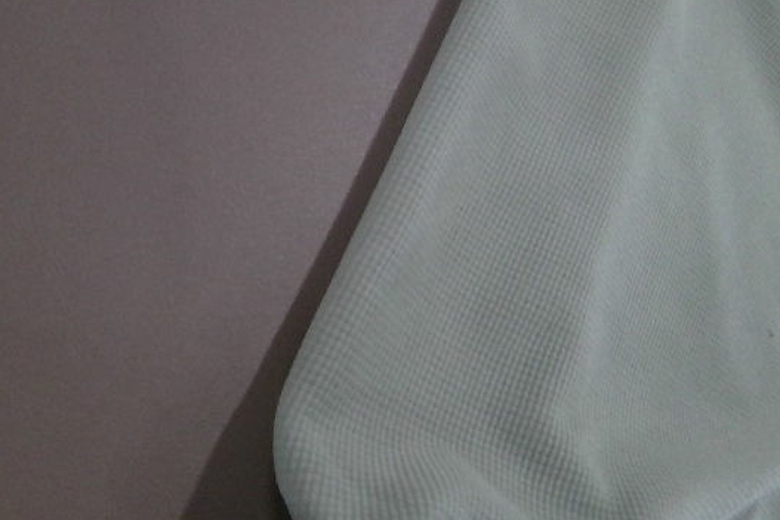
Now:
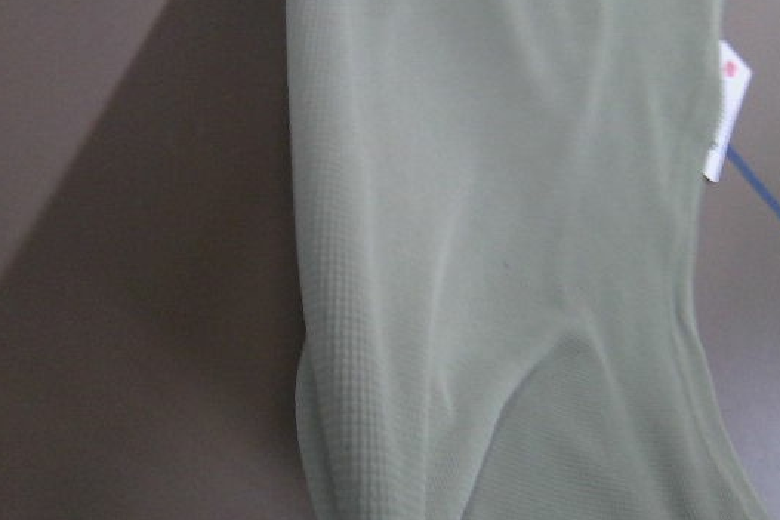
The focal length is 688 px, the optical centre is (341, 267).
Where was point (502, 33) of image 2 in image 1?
out of view
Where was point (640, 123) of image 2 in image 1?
out of view
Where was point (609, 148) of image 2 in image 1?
out of view
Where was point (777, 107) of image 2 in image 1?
out of view
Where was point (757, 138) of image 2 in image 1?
out of view
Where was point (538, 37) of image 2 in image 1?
out of view
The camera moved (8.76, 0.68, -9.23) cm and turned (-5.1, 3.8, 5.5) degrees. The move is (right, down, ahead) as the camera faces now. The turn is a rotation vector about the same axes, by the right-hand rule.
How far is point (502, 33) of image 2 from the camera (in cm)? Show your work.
In image 1: out of view, so can't triangulate
Depth ≈ 37.5 cm
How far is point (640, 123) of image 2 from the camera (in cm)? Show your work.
In image 1: out of view, so can't triangulate
Depth ≈ 44.9 cm
